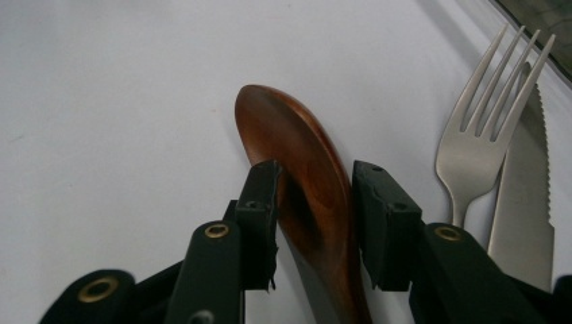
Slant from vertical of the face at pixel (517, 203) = 89 deg
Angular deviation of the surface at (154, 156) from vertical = 90 deg
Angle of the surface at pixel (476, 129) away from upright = 84 deg
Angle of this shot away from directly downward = 21 deg
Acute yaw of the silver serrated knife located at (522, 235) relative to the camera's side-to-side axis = 71 deg
